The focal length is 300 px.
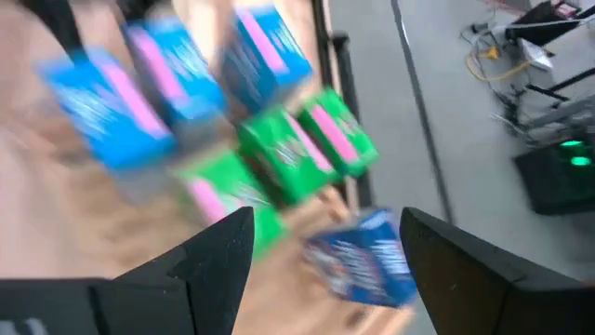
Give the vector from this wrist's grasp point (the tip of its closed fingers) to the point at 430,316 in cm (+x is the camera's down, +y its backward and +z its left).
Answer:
(2.4, 2.3, -2.8)

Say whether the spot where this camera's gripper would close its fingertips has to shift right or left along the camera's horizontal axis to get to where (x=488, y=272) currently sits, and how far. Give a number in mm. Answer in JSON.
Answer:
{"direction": "right", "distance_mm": 30}

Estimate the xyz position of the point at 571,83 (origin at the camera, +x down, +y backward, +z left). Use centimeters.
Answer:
(-75.3, -260.5, -238.4)

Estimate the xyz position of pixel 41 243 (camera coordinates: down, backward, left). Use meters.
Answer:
(0.066, -0.262, 0.228)

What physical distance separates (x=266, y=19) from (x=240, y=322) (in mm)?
282

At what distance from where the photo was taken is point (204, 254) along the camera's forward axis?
0.068 meters

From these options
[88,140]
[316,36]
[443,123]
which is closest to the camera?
[88,140]

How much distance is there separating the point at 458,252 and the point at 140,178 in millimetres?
217

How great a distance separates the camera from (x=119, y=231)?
0.876 feet

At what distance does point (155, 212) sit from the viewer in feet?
0.934

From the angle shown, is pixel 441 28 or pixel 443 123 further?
pixel 441 28

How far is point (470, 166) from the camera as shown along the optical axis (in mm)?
2152

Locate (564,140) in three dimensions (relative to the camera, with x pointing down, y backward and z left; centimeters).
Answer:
(-21.1, -215.0, -192.3)

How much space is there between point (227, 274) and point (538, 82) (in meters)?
3.567

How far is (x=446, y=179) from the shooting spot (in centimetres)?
199.8

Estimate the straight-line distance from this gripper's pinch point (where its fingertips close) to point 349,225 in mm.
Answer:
153

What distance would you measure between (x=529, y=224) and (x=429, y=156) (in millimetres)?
1002

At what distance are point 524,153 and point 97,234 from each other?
303.8 centimetres

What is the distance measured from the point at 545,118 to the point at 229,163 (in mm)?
3055

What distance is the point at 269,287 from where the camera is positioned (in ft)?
1.022

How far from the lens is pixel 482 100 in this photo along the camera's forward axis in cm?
248.4

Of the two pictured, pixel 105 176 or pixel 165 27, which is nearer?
pixel 165 27

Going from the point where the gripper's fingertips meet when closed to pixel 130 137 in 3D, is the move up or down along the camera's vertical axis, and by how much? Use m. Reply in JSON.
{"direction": "up", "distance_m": 0.038}

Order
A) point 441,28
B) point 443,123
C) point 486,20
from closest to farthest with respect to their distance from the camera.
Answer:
point 443,123
point 441,28
point 486,20

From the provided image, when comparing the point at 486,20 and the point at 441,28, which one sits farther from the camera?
the point at 486,20

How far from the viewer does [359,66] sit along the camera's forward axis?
79.38 inches

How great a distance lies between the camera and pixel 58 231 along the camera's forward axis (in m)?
0.268
